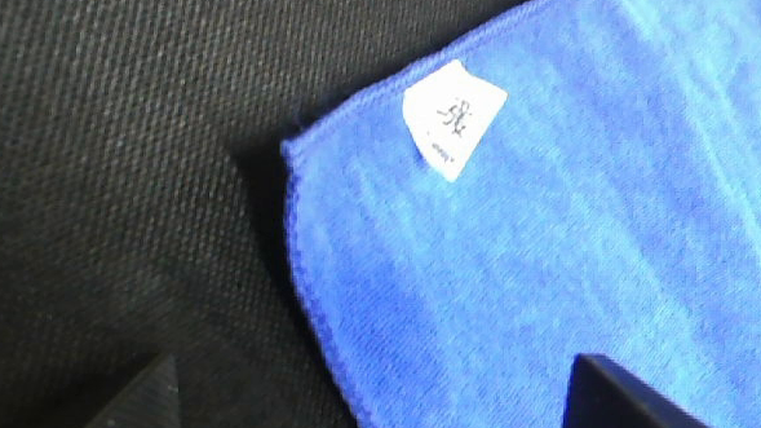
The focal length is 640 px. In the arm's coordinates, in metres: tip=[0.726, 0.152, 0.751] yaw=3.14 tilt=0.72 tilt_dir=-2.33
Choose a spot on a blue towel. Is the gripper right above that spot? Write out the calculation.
Blue towel: at (611, 221)
Spot straight below the gripper: (307, 386)
Error right in the image ≈ 0.114 m
Error up in the image ≈ 0.048 m
Image right, in the arm's axes = (cos(yaw), sin(yaw)) = (cos(3.14), sin(3.14)) = (-1.000, 0.002)
Image up, in the arm's axes = (-sin(yaw), cos(yaw)) = (-0.002, -1.000)
Move = error right × image right + error up × image up = 0.114 × (-1.000, 0.002) + 0.048 × (-0.002, -1.000) = (-0.114, -0.048) m
Target = tip + move = (0.726, 0.152) + (-0.114, -0.048) = (0.612, 0.104) m
Length of the move = √((-0.114)² + (-0.048)²) = 0.124 m
Lined up (within 0.02 m)? 0.124 ≥ 0.02, so no
